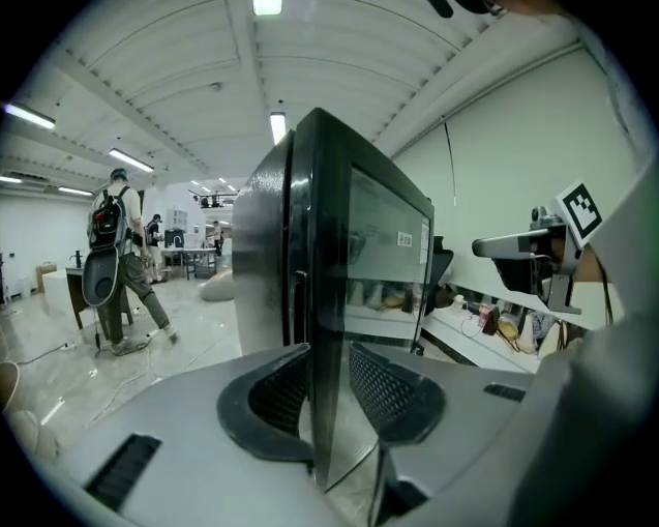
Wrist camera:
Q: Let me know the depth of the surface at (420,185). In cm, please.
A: 179.5 centimetres
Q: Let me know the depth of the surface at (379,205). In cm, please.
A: 15.3 centimetres
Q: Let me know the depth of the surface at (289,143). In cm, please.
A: 13.1 centimetres
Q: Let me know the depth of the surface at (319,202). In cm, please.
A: 12.0 centimetres
